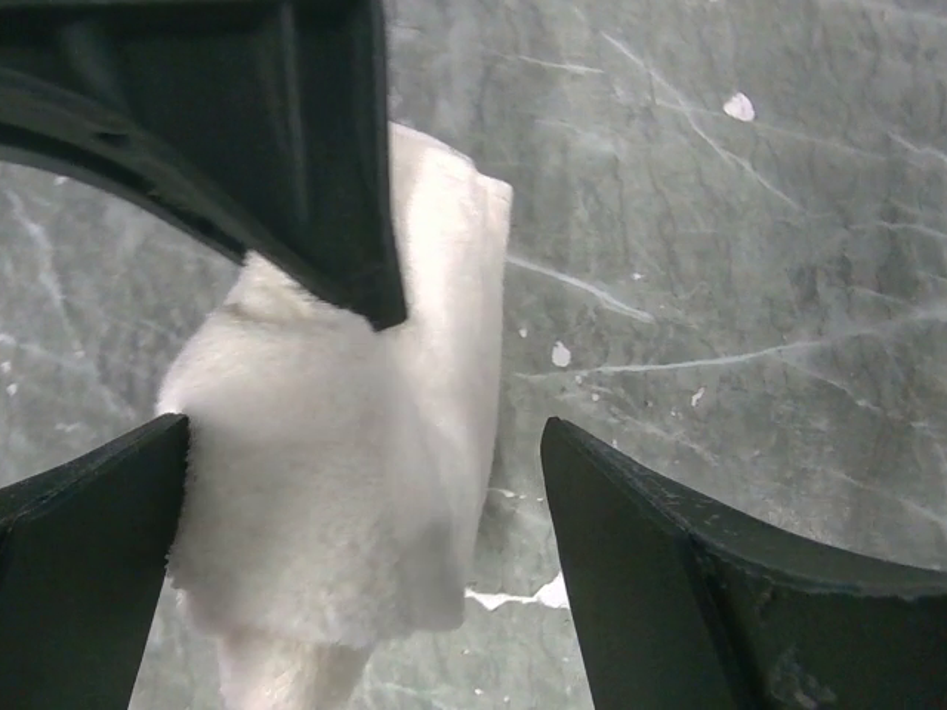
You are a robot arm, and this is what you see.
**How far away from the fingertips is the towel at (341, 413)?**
1.5 cm

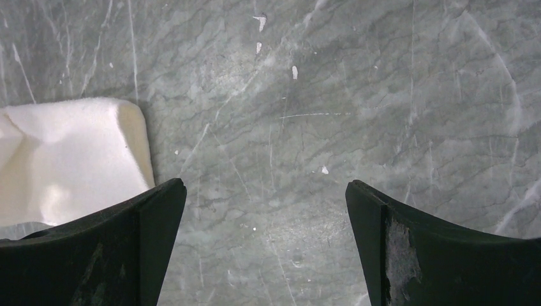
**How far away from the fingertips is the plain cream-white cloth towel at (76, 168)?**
26.9 cm

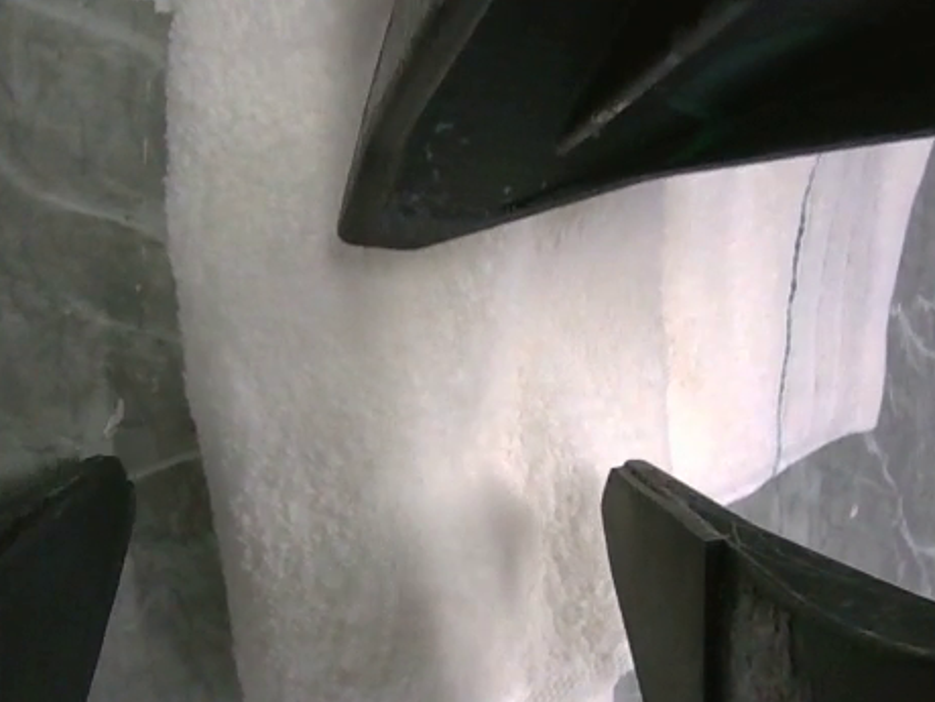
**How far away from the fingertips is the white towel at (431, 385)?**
2.2 cm

